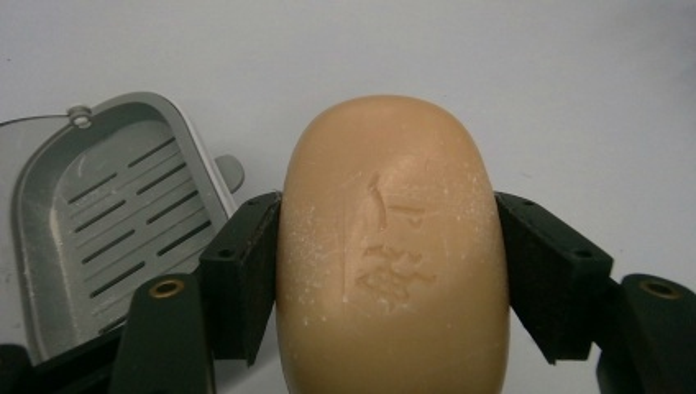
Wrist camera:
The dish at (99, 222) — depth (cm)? I'd estimate 15.6 cm.
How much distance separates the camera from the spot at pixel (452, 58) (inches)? Depth: 10.2 in.
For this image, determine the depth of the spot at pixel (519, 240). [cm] Around 8.1 cm.
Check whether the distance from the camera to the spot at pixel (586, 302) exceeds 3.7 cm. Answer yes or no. Yes
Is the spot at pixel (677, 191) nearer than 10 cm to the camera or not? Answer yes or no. No
